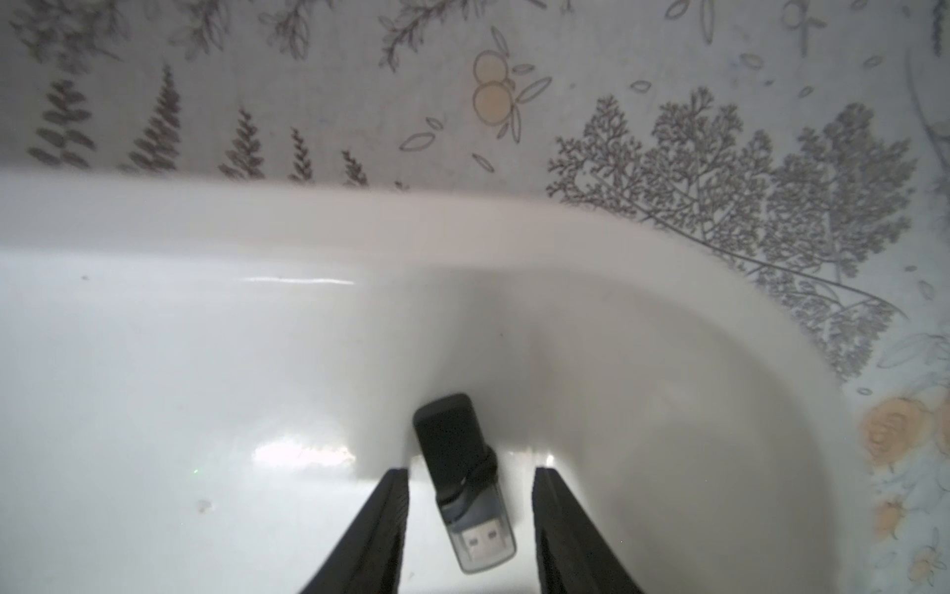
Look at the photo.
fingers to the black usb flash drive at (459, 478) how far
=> 0.004 m.
